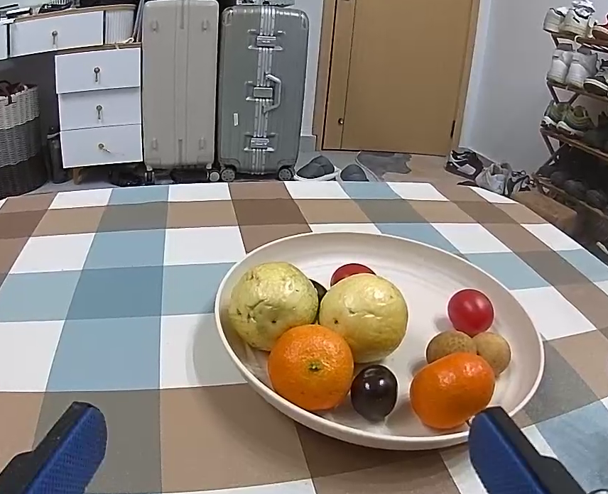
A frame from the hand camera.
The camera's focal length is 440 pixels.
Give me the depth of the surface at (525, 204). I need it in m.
1.732 m
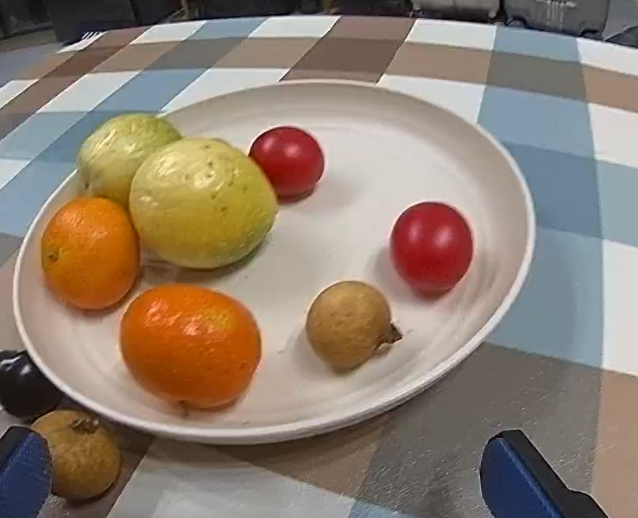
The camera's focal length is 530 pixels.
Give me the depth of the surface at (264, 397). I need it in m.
0.155 m
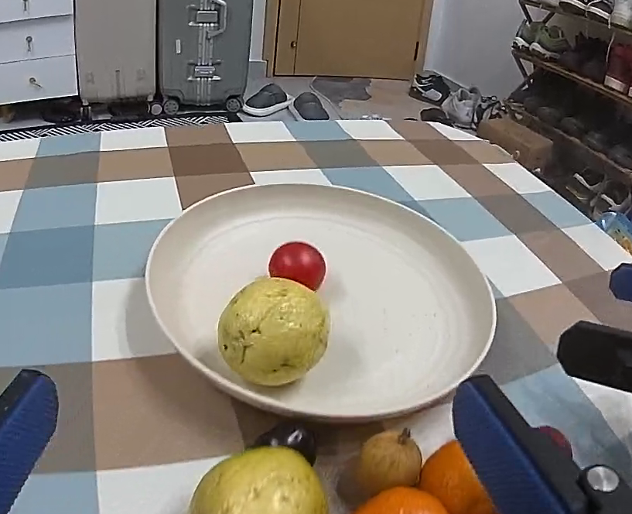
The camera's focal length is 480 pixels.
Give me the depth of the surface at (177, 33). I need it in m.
1.820 m
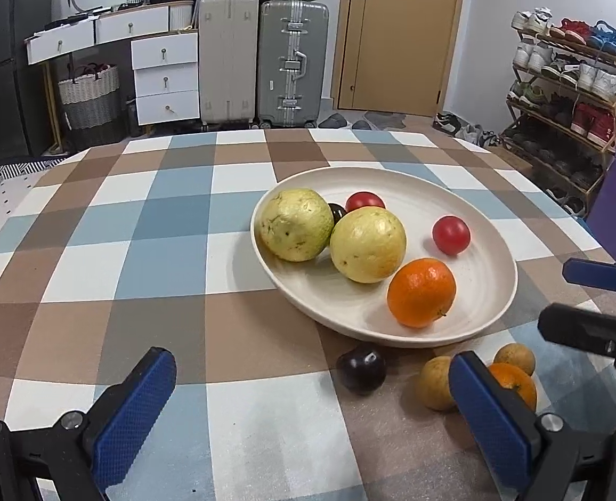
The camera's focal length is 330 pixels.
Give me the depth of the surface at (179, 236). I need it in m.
0.259 m
